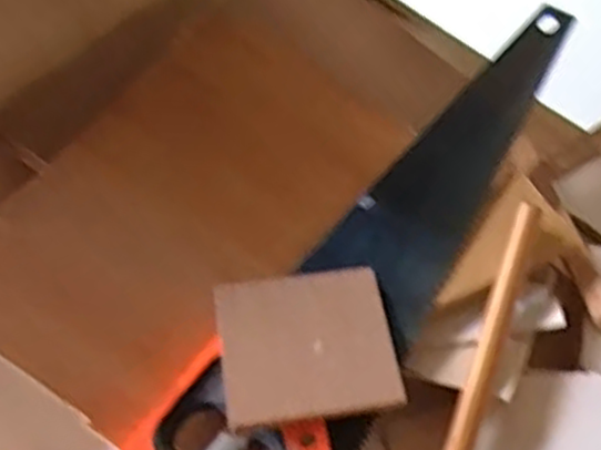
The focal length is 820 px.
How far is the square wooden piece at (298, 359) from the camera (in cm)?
49.6
